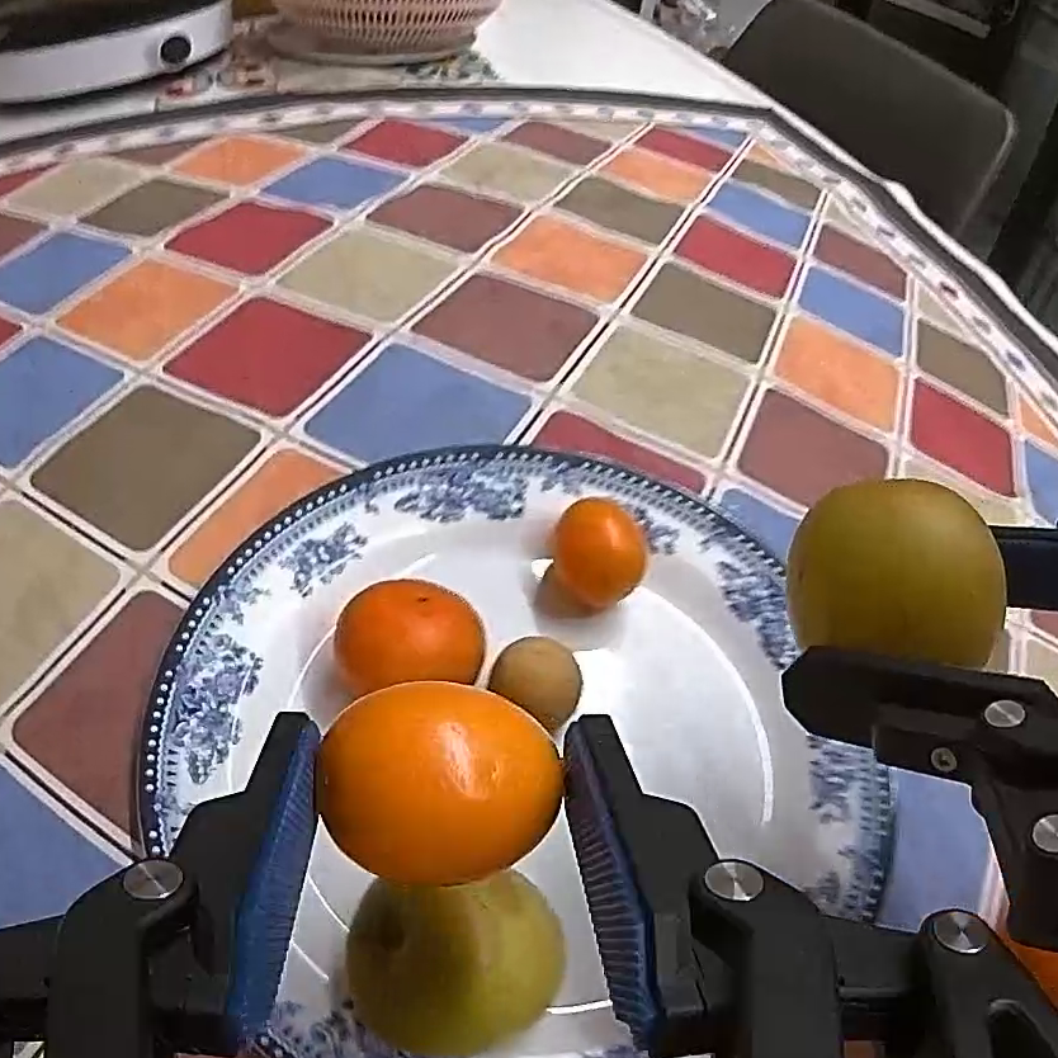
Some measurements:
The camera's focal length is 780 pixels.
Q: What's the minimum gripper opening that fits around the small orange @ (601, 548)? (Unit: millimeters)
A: 31mm
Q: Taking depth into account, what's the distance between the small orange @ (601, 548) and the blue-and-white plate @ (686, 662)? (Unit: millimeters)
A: 46mm
